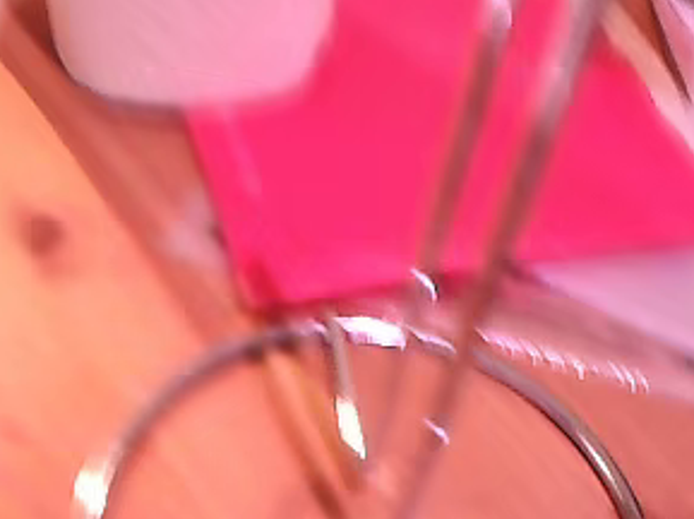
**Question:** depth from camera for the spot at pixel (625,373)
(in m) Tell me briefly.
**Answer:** Estimated at 0.303 meters.

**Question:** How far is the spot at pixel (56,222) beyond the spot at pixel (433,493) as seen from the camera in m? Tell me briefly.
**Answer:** 0.049 meters behind.

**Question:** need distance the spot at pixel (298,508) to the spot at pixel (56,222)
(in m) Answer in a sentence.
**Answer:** My estimate is 0.118 meters.

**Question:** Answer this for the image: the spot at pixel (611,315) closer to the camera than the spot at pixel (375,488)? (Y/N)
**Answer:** N

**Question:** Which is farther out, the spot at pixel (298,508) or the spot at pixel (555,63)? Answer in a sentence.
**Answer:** That's the spot at pixel (555,63).

